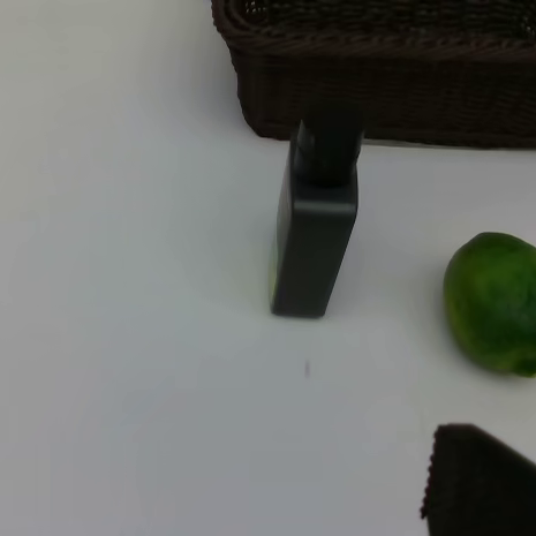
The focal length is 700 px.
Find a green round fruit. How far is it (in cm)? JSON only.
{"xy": [497, 302], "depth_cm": 38.1}
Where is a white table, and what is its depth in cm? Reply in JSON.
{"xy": [38, 231], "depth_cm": 46.7}
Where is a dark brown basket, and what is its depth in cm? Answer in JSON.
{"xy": [406, 81], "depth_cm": 46.2}
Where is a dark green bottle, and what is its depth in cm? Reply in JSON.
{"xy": [314, 236], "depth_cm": 36.1}
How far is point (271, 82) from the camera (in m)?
0.468
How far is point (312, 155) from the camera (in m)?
0.343
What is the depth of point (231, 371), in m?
0.411
